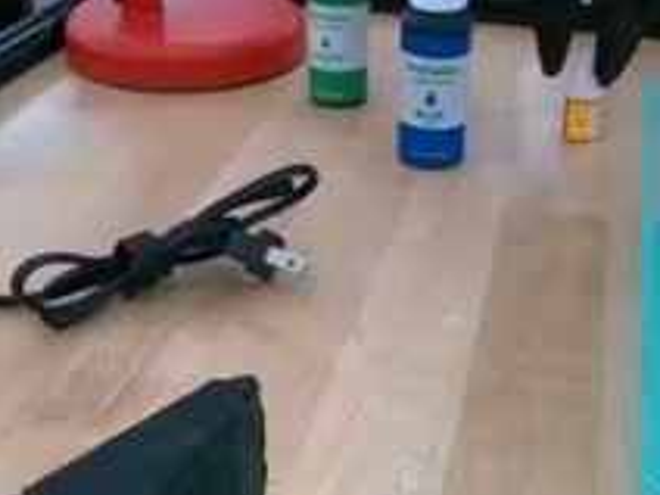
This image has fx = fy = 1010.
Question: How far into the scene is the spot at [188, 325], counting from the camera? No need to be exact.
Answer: 405 mm

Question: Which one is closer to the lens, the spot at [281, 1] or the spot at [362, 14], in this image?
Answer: the spot at [362, 14]

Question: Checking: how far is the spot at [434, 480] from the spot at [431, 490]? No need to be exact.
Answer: 4 mm

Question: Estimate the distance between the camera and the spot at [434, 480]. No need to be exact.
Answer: 333 mm

